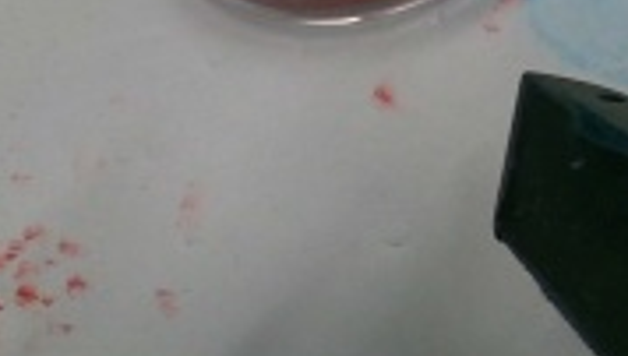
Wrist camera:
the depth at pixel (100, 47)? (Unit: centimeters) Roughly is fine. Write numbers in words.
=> Seventeen centimetres
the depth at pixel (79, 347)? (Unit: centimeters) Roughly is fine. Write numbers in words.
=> Thirteen centimetres
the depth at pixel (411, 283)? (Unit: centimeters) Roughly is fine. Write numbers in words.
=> Thirteen centimetres
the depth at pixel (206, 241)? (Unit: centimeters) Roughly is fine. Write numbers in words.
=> Fourteen centimetres
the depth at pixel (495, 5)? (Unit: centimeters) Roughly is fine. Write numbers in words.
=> Fifteen centimetres
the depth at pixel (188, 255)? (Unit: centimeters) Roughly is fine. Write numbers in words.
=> Fourteen centimetres
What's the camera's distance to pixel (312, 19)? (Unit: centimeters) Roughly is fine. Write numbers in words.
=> Fifteen centimetres
